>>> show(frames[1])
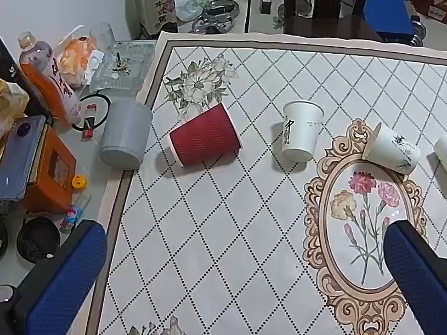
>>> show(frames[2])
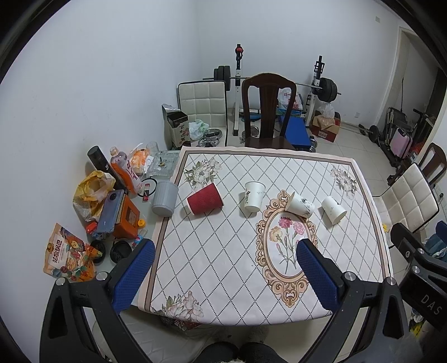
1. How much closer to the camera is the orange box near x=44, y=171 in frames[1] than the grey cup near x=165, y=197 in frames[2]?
83 millimeters
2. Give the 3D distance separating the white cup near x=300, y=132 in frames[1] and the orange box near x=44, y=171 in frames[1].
about 418 millimeters
